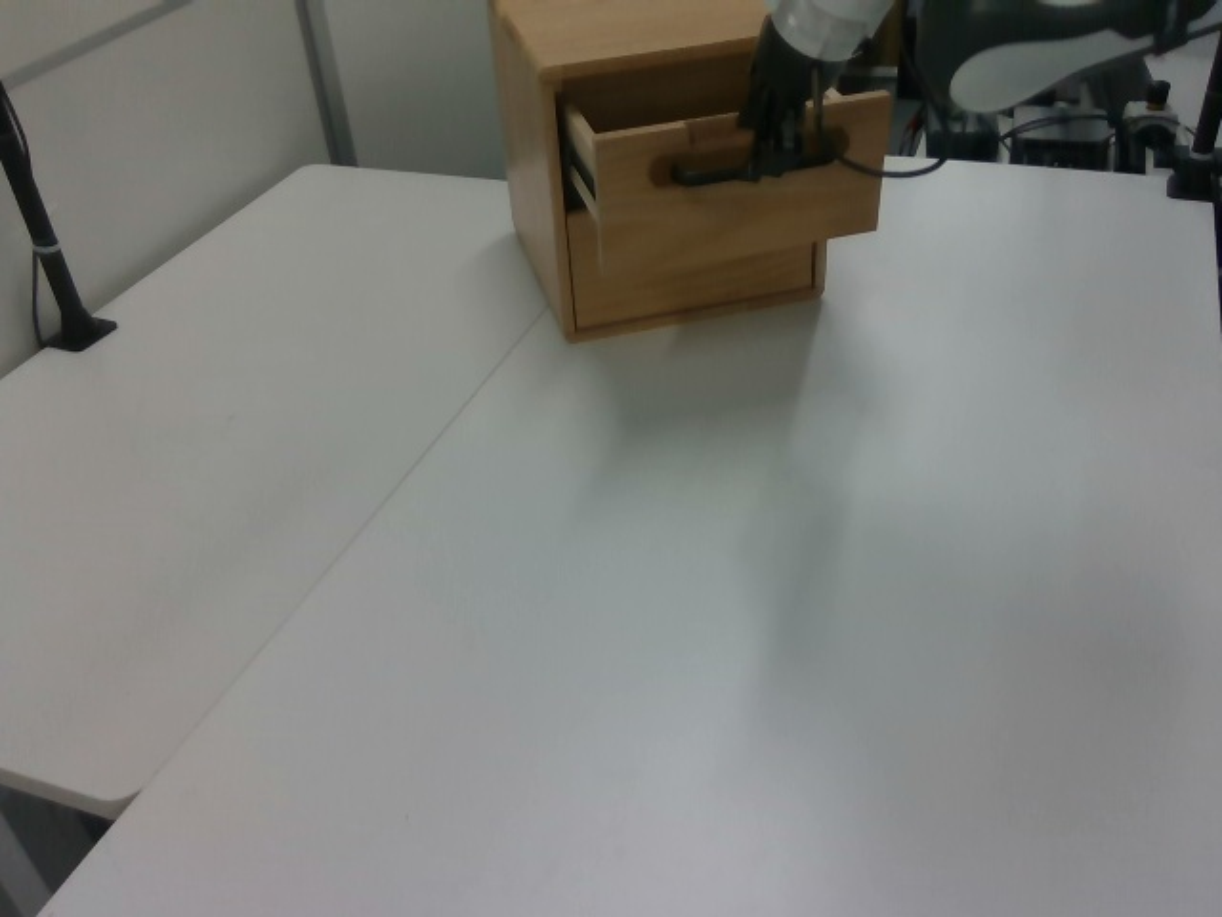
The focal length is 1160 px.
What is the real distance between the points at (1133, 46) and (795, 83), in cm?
26.0
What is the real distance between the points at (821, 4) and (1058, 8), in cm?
17.2
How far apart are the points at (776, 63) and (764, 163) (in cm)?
9.0
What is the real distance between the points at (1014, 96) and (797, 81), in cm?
19.4
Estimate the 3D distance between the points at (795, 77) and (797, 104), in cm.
3.2
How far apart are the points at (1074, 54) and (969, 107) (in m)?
0.07
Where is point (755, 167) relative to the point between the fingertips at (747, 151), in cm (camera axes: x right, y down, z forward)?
-0.1, 3.1, -6.8
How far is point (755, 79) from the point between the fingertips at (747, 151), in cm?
7.9
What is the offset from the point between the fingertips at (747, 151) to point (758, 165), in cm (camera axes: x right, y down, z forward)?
0.1, 3.2, -7.7
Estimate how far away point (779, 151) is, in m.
0.98
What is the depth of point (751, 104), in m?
1.07
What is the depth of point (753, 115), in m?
1.09
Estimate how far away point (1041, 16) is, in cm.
77.6
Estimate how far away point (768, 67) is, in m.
0.95
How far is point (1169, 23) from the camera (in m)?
0.77
